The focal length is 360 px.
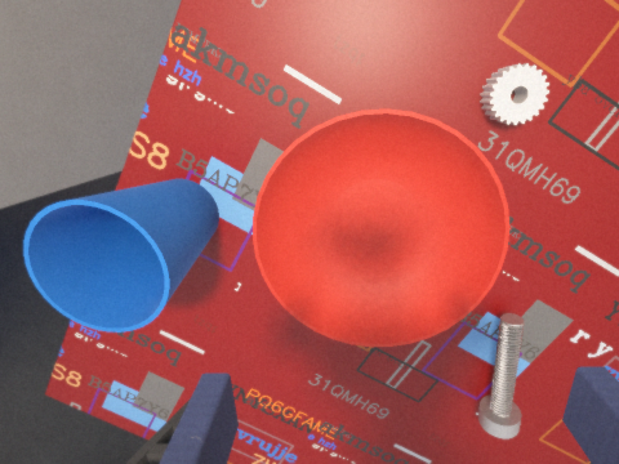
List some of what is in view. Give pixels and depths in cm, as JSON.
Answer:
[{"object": "gear", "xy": [522, 96], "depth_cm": 24.4}, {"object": "bowl", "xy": [381, 227], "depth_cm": 30.6}, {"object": "bolt", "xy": [501, 406], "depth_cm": 32.8}, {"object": "cup", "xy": [114, 255], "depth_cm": 28.6}]

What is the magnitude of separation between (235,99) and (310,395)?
30.4cm

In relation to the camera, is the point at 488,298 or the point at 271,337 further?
the point at 271,337

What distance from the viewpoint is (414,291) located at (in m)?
0.311

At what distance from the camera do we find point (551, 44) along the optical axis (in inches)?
9.57

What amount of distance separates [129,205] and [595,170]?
339mm

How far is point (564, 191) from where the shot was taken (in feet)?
0.908

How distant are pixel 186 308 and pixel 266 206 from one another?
160 millimetres

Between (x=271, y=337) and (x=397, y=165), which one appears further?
(x=271, y=337)

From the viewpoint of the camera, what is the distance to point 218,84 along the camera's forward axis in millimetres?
287

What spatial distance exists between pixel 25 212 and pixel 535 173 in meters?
1.531

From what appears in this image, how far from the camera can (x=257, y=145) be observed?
0.300m

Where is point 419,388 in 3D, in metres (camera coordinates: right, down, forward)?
(0.116, 0.165, 0.367)

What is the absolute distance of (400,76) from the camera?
26.5cm

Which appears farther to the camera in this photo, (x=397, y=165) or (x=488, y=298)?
(x=488, y=298)

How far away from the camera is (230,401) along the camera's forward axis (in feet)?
0.317

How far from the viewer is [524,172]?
10.87 inches

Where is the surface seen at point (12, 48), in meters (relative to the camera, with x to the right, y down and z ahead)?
(-0.404, -0.252, 0.526)
